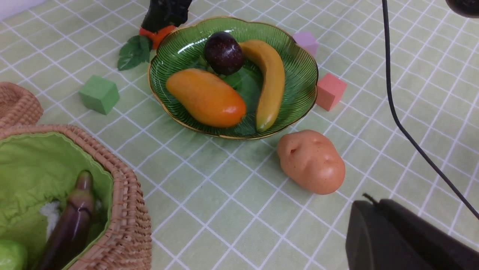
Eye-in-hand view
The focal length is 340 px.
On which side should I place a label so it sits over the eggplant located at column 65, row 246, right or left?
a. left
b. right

a.

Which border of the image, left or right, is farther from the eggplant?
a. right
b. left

a.

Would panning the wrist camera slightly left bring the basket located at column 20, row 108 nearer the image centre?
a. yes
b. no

a.

